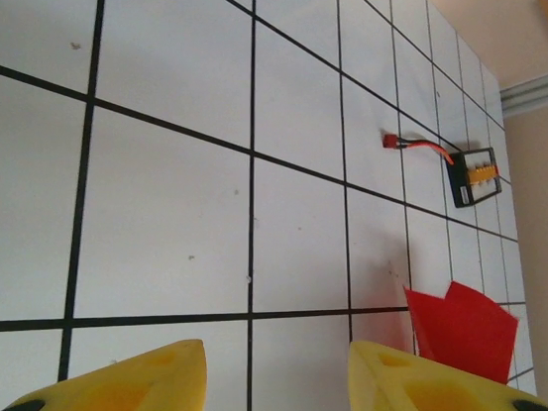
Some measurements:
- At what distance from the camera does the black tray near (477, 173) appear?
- 48.9cm
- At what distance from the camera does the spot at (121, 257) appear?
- 17.9cm
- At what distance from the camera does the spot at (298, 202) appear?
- 27.3cm
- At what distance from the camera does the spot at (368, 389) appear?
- 7.7cm
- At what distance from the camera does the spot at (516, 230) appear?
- 66.0cm
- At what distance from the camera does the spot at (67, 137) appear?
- 17.1cm
